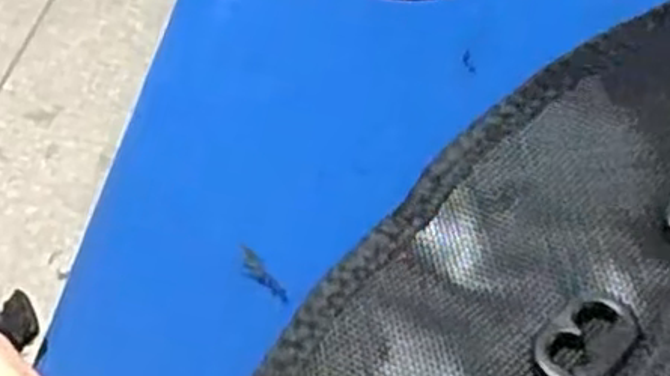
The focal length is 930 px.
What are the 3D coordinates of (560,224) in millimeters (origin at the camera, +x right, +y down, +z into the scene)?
(82, 13, 343)

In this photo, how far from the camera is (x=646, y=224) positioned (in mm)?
343

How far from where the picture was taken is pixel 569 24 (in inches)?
16.91

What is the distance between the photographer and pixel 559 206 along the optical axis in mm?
348

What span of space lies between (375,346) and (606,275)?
0.09m

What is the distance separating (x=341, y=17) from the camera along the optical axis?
0.43 meters

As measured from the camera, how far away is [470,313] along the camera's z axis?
1.064 feet

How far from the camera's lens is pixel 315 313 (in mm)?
324

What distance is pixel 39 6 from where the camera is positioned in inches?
58.36

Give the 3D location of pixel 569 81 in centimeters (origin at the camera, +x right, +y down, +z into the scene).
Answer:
(9.4, -4.3, 37.6)

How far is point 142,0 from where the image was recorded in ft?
5.01

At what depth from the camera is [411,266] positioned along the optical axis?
1.102 ft

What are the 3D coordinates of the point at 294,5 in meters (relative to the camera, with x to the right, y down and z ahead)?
(-0.019, -0.086, 0.430)

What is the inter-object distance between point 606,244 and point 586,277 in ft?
0.06

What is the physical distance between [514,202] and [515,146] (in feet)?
0.08
